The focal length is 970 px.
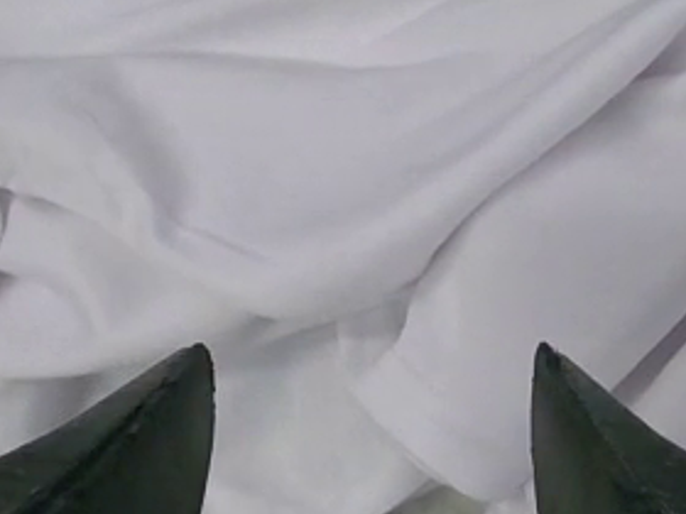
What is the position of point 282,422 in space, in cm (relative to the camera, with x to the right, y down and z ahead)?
(-1.8, 5.1, 29.8)

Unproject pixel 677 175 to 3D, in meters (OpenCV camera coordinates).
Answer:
(0.082, -0.020, 0.232)

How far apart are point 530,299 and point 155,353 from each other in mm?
109

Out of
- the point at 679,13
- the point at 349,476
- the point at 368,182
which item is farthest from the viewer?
the point at 349,476

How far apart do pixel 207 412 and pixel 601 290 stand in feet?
0.407

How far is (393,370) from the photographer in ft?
0.830

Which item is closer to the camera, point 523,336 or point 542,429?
point 542,429

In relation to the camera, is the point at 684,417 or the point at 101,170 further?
the point at 101,170

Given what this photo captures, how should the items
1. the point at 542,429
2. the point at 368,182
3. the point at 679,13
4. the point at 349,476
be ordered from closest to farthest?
1. the point at 542,429
2. the point at 679,13
3. the point at 368,182
4. the point at 349,476

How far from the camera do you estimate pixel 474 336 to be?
241 mm

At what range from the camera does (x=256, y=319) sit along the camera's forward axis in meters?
0.276

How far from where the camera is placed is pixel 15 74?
297 mm

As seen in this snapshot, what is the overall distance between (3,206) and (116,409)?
201 mm

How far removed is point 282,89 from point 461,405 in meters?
0.106

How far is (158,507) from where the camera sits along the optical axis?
0.117 metres

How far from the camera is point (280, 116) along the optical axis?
0.907 ft

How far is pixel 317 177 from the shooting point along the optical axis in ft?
0.870

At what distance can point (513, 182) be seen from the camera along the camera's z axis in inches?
9.46

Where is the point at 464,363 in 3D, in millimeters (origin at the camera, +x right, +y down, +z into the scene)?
(31, 27, 242)

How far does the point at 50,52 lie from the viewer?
32.4 cm

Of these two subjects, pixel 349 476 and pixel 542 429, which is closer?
pixel 542 429

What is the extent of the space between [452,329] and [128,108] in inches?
4.62

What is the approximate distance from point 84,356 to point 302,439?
2.72 inches
